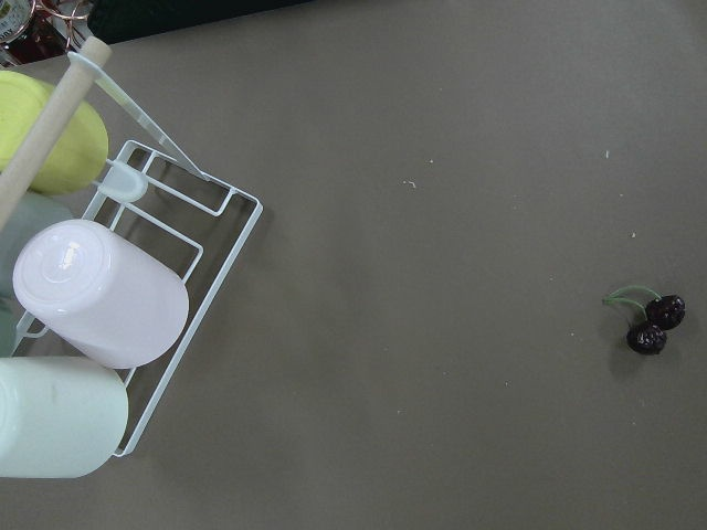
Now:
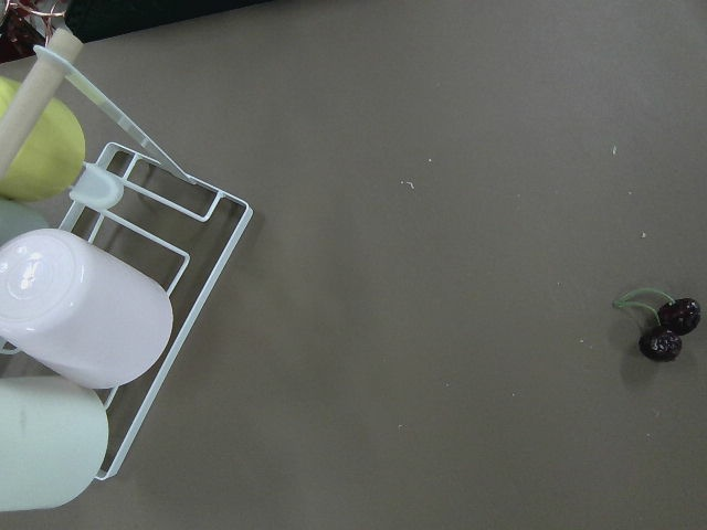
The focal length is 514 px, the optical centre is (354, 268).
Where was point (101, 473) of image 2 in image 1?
[118, 450]
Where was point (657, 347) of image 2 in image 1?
[643, 340]
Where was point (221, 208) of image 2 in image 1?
[233, 204]
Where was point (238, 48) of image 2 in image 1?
[251, 51]
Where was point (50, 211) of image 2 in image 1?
[73, 203]
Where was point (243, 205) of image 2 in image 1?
[254, 202]
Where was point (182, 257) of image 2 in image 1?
[196, 249]
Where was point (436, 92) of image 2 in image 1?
[439, 96]
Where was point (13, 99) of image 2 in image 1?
[48, 101]
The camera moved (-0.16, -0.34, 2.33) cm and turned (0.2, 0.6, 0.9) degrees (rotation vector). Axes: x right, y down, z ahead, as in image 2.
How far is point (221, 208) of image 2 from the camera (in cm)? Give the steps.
Same point in image 1: (233, 204)
Lens distortion: small
With the camera's turn undone = (233, 204) rotated by (-0.2, -0.6, -0.9) degrees = (226, 208)
Disparity in x = 226 − 221 = 5 px, too small to triangulate
Depth by eye ≈ 41.3 cm
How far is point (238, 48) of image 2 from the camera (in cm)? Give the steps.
Same point in image 1: (251, 51)
Lens distortion: small
With the camera's turn undone = (251, 51) rotated by (-0.2, -0.6, -0.9) degrees = (242, 54)
Disparity in y = 54 − 48 = 6 px, too small to triangulate
Depth by eye ≈ 44.2 cm
